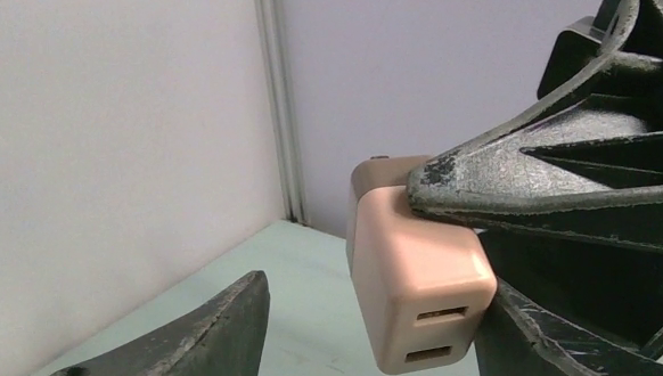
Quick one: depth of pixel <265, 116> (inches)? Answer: 34.1 in
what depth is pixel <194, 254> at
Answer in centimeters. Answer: 80.0 cm
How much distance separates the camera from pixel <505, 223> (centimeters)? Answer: 11.3 cm
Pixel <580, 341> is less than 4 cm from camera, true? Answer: no
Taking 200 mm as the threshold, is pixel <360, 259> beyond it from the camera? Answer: no
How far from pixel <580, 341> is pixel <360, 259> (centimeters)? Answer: 5.8 cm
